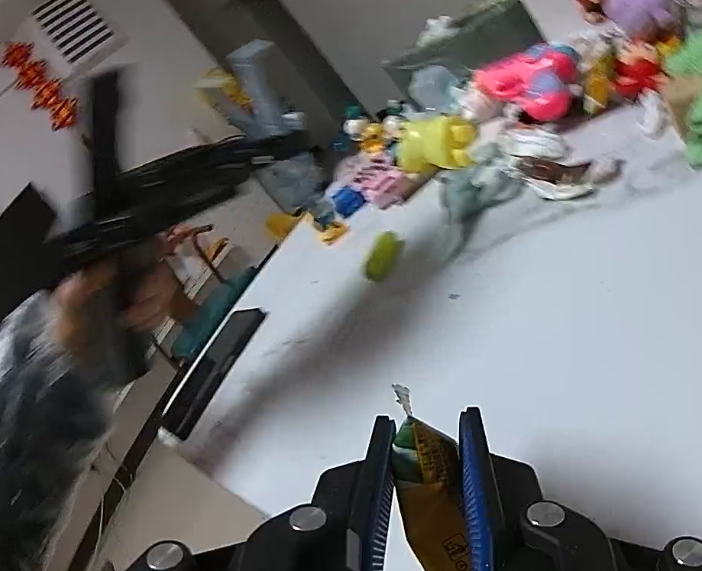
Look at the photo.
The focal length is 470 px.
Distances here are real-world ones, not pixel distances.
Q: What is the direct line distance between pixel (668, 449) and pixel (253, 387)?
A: About 0.337 m, straight-line.
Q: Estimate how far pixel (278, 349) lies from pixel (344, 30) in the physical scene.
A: ~3.766 m
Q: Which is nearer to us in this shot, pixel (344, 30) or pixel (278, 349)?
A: I'd say pixel (278, 349).
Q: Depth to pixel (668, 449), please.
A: About 0.141 m.
